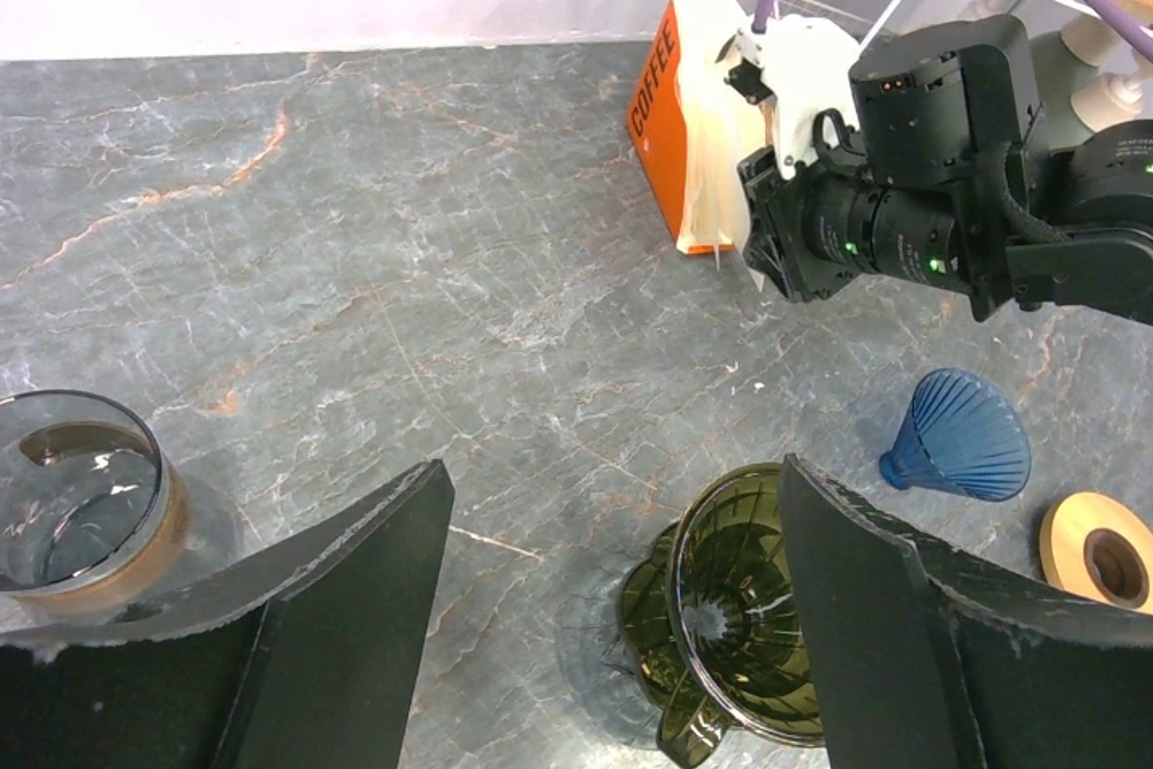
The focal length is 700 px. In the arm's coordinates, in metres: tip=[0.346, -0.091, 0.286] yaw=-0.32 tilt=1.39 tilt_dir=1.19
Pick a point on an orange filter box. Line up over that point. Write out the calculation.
Orange filter box: at (656, 97)
Going straight down, the gripper lands at: (470, 653)
Error right in the image ≈ 0.091 m
Error up in the image ≈ 0.389 m
Image right, in the arm's axes = (cos(yaw), sin(yaw)) = (cos(-0.32), sin(-0.32)) = (0.949, -0.315)
Image up, in the arm's axes = (-sin(yaw), cos(yaw)) = (0.315, 0.949)
Move = error right × image right + error up × image up = 0.091 × (0.949, -0.315) + 0.389 × (0.315, 0.949) = (0.209, 0.340) m
Goal = tip + move = (0.346, -0.091) + (0.209, 0.340) = (0.555, 0.249) m
Length of the move = √(0.209² + 0.340²) = 0.399 m
Lined up already (within 0.02 m)? 0.399 ≥ 0.02, so no
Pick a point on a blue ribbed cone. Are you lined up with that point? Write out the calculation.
Blue ribbed cone: at (960, 435)
Going straight down, the gripper lands at: (470, 653)
Error right in the image ≈ 0.319 m
Error up in the image ≈ 0.150 m
Image right, in the arm's axes = (cos(yaw), sin(yaw)) = (cos(-0.32), sin(-0.32)) = (0.949, -0.315)
Image up, in the arm's axes = (-sin(yaw), cos(yaw)) = (0.315, 0.949)
Move = error right × image right + error up × image up = 0.319 × (0.949, -0.315) + 0.150 × (0.315, 0.949) = (0.350, 0.042) m
Goal = tip + move = (0.346, -0.091) + (0.350, 0.042) = (0.696, -0.049) m
Length of the move = √(0.350² + 0.042²) = 0.353 m
Lined up (within 0.02 m)? 0.353 ≥ 0.02, so no
